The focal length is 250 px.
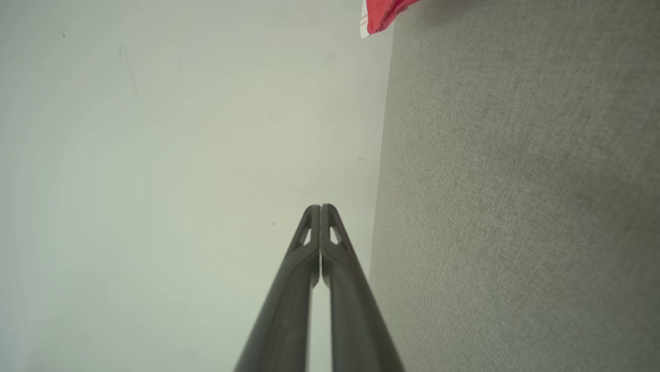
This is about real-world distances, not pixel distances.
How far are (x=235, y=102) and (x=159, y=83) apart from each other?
4.95 inches

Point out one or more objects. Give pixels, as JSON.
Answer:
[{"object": "garment", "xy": [381, 13]}]

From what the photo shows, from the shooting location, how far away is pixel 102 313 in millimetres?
535

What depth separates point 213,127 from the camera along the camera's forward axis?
446mm

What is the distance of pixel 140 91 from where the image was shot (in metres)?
0.416

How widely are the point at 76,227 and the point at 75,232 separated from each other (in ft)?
0.041

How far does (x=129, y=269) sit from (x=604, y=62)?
710 millimetres

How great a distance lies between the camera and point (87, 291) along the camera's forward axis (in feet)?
1.705

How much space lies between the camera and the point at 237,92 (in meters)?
0.437

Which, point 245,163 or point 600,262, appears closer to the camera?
point 600,262

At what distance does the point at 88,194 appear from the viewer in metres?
0.462

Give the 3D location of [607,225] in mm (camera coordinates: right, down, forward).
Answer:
(129, 9, 111)

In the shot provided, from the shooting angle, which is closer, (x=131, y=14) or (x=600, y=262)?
(x=600, y=262)

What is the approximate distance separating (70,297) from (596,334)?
81.9 centimetres

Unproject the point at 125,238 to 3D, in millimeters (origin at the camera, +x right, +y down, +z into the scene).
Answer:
(-411, 66, 493)

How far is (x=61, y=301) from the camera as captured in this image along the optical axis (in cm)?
52.3

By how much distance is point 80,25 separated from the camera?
0.372 metres
